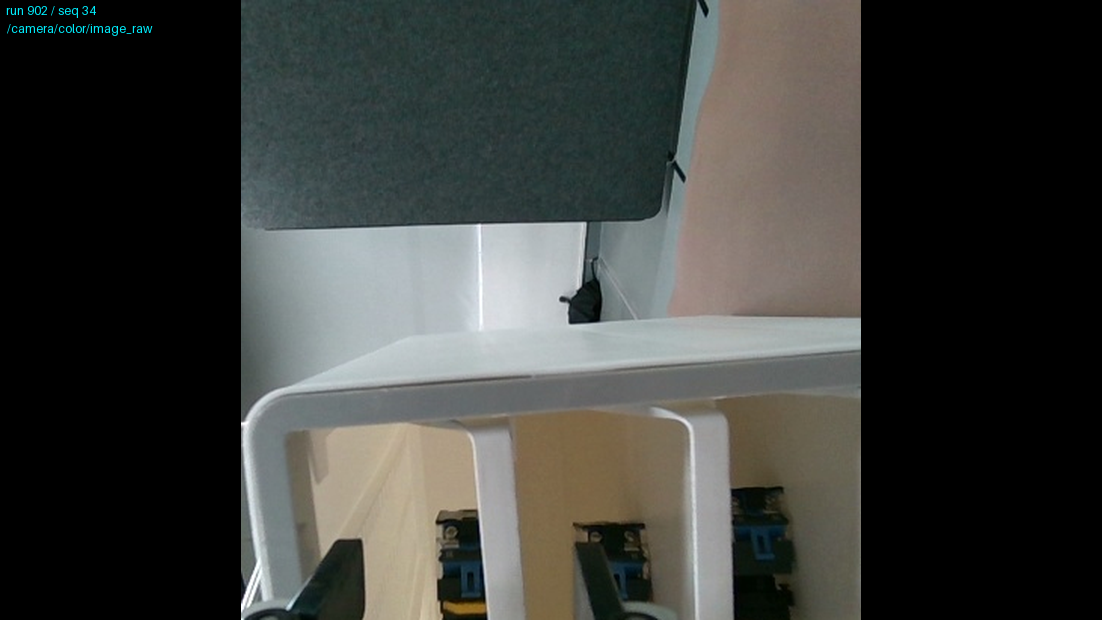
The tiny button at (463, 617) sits 9.3 centimeters from the gripper's fingertips.
